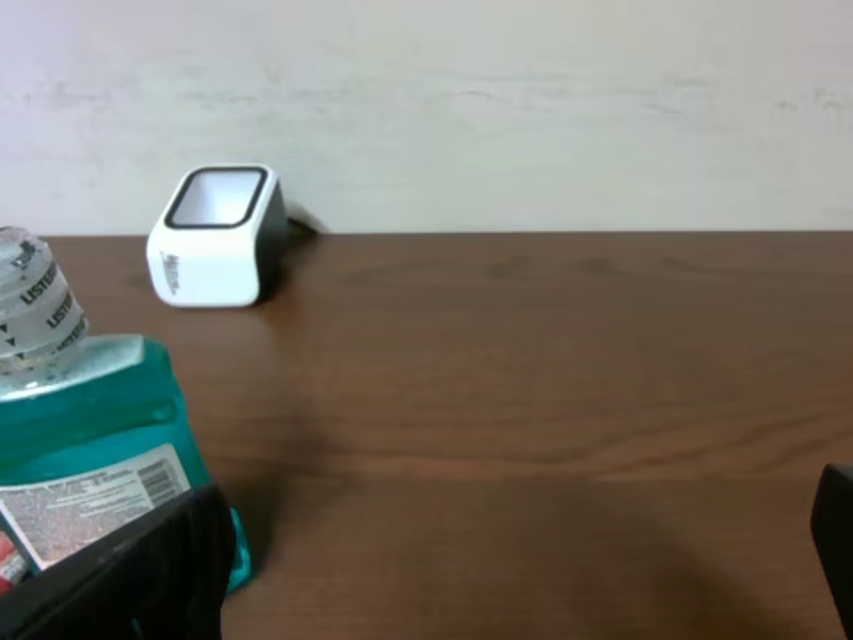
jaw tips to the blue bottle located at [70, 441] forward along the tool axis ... 8.8 cm
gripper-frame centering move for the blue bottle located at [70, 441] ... left 15.2 cm, down 5.0 cm
